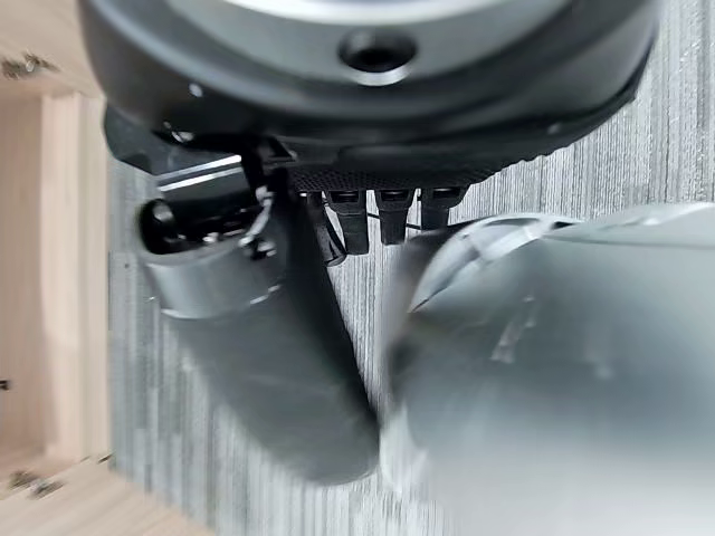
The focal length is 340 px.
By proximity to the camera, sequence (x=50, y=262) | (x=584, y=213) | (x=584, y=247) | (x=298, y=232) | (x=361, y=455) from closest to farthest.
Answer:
(x=298, y=232)
(x=361, y=455)
(x=584, y=247)
(x=584, y=213)
(x=50, y=262)

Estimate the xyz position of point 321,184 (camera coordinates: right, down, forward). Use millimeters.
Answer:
(-7, -20, 70)

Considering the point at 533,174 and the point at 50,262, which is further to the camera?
the point at 50,262

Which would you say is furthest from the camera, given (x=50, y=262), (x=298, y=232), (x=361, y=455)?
(x=50, y=262)

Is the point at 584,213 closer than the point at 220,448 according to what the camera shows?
Yes

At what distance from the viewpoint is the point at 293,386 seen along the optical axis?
0.239ft

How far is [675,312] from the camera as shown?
0.251 feet

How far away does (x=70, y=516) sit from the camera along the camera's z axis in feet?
1.89

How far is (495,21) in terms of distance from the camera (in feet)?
0.13

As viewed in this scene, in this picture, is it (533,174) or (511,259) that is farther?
(533,174)

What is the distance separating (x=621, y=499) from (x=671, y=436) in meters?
0.01

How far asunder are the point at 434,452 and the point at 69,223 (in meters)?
0.83

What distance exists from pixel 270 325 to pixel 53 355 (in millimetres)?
917

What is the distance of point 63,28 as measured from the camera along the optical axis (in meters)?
0.51

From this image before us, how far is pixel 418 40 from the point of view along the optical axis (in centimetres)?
4.1

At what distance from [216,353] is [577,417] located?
7.6 cm

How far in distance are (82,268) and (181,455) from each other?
443 millimetres

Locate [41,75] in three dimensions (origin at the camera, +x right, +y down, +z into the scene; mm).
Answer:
(-569, -371, 601)

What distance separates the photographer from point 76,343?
0.69 m

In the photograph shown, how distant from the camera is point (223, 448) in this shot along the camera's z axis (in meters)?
0.72

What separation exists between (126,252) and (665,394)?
2.848 ft

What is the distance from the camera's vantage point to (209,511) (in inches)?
28.42

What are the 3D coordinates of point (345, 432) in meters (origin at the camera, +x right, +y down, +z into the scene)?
(-0.003, 0.038, 0.085)
